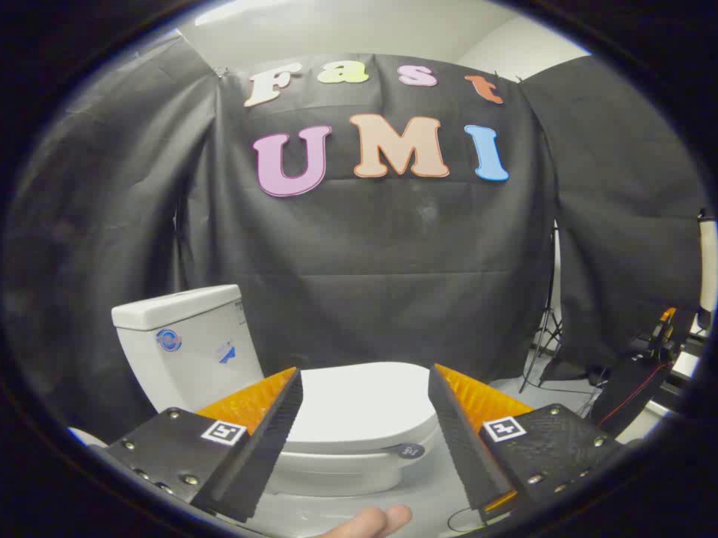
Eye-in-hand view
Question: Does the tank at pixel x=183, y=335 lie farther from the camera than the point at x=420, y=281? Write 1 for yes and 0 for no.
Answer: 0

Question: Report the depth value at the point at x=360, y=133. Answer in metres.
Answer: 0.834 m.

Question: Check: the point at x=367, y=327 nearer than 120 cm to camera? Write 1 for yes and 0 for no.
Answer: 1

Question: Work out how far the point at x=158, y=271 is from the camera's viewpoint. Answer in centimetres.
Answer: 62.0 cm.

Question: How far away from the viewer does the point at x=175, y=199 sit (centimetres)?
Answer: 70.5 cm.

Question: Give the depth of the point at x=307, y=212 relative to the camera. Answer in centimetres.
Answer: 86.3 cm.

